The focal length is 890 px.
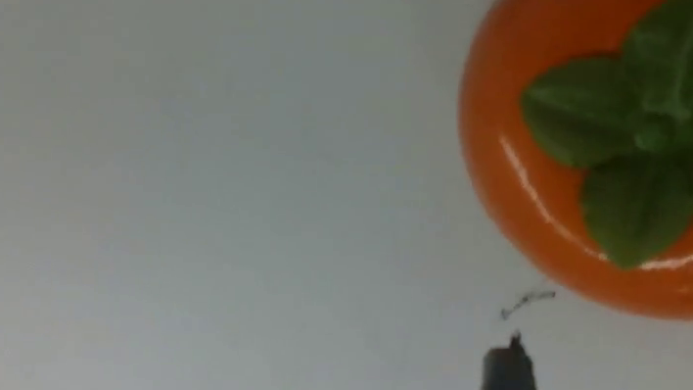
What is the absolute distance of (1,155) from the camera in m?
0.300

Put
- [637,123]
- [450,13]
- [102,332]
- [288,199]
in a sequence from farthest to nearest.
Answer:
[102,332], [288,199], [450,13], [637,123]

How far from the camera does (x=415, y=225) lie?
0.250m

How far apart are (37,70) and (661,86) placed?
0.659 feet

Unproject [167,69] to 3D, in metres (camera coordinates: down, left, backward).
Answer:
(-0.038, 0.053, -0.270)

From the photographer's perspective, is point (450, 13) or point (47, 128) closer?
point (450, 13)

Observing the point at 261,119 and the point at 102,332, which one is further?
the point at 102,332

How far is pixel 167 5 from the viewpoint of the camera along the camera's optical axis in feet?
0.875

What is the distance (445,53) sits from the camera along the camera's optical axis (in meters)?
0.239

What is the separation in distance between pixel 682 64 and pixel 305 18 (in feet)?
0.394

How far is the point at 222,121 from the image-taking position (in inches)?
10.50

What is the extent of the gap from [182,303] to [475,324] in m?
0.095

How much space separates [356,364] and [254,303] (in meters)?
0.037

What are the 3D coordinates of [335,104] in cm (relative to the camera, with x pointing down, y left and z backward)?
(-2.6, 0.3, -25.3)

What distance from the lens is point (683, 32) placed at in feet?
0.527

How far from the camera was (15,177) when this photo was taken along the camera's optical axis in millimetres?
300

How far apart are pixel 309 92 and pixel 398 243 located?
50 millimetres

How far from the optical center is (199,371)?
0.942ft

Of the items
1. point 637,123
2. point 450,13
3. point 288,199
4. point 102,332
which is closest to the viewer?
point 637,123

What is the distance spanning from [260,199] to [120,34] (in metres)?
0.065

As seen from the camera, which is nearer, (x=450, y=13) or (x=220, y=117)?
(x=450, y=13)

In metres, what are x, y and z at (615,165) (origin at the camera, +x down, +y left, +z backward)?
(-0.006, -0.051, -0.166)

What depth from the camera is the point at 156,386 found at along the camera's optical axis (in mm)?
295
